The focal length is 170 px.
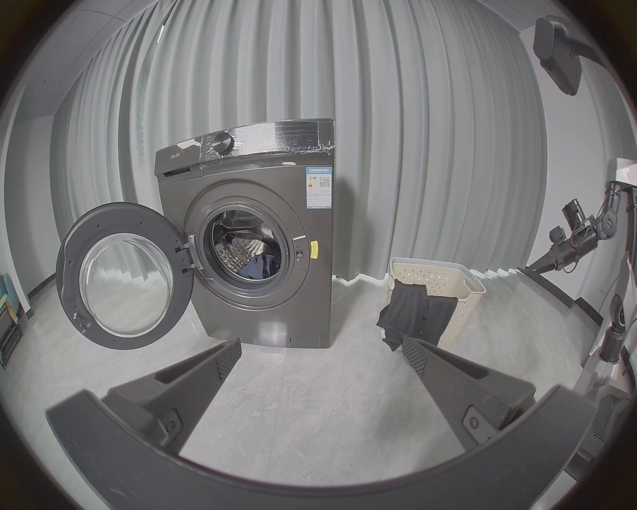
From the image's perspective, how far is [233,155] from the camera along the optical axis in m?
0.396

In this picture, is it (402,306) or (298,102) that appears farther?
(298,102)

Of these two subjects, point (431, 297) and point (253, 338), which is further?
point (253, 338)

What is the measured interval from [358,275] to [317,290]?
2.469 feet

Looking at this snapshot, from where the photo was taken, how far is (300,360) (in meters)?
0.665

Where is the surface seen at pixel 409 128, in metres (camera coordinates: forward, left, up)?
(0.823, -0.550, 0.765)

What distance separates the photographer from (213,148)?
1.248ft

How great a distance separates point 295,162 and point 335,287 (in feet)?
2.993

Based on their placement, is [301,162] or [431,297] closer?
[301,162]

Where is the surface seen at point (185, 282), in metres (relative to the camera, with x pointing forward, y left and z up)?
(0.504, 0.465, -0.098)

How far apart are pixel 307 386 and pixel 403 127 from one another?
4.618ft

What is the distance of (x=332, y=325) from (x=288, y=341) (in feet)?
0.878

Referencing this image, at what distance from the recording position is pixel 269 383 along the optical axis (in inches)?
21.89

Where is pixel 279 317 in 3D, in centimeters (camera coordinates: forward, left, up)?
(63.0, 15.2, -24.5)

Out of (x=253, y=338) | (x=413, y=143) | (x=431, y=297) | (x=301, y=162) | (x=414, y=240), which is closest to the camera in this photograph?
(x=301, y=162)

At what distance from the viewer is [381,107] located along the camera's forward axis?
0.790 m

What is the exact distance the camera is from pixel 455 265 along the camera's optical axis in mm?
693

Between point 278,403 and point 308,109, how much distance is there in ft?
4.573

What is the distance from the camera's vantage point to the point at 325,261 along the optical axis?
526 millimetres

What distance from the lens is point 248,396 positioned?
49.7cm

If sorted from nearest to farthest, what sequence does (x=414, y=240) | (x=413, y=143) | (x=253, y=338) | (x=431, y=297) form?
(x=431, y=297)
(x=253, y=338)
(x=413, y=143)
(x=414, y=240)

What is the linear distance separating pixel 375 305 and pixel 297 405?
2.281ft

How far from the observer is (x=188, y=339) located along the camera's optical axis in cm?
69.8
